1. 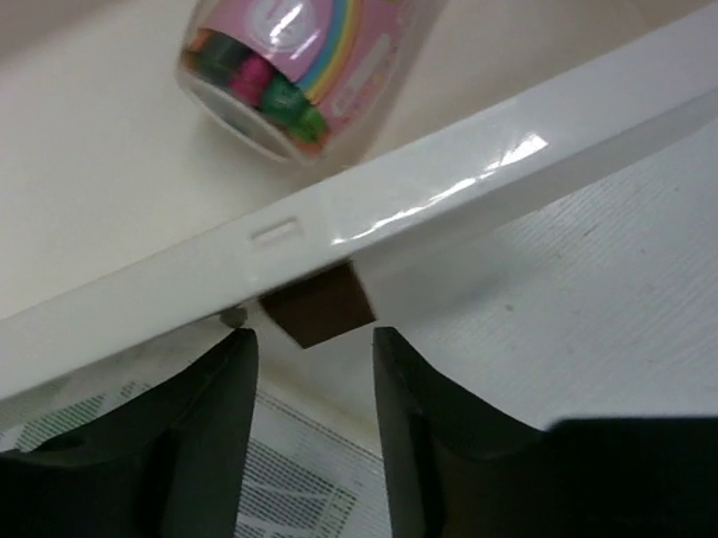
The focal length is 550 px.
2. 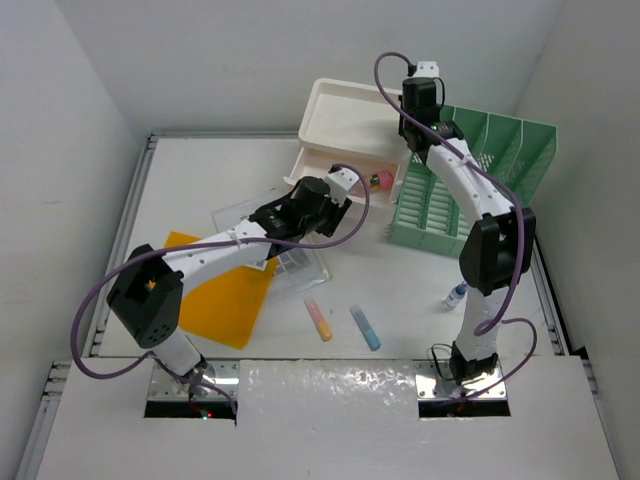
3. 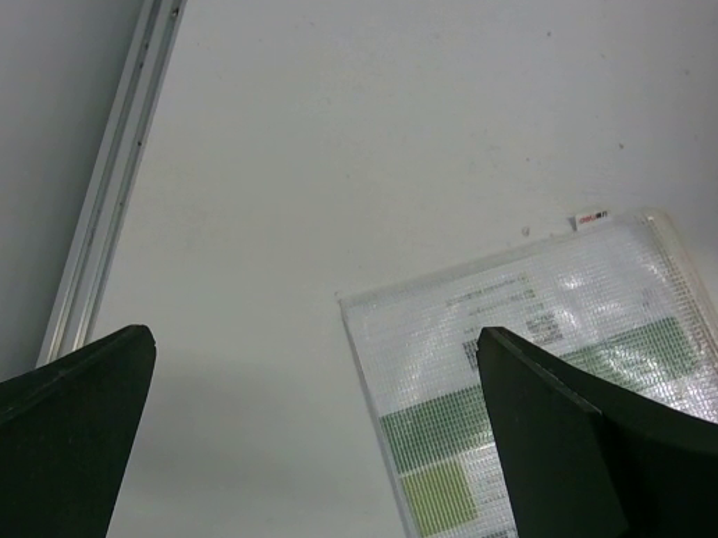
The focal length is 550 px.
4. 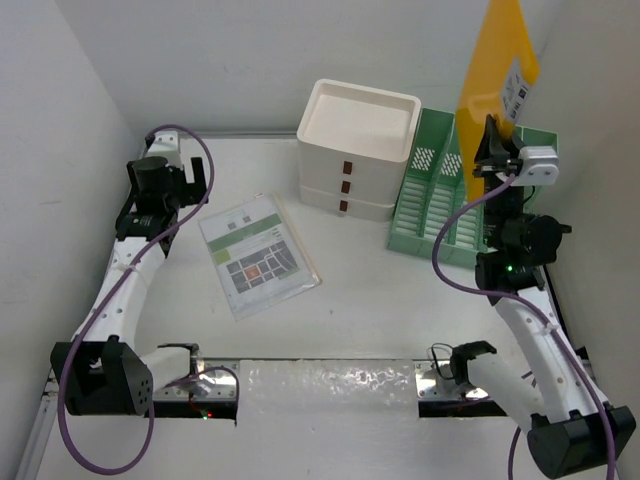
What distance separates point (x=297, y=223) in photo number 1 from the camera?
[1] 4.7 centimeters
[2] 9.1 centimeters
2
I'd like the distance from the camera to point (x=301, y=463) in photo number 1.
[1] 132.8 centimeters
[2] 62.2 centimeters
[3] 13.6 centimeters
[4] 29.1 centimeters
4
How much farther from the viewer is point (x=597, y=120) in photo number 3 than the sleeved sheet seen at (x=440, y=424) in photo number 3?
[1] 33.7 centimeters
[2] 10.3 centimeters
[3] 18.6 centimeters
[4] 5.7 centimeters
4
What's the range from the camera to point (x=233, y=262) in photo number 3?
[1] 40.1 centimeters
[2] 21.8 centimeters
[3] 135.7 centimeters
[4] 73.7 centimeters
1
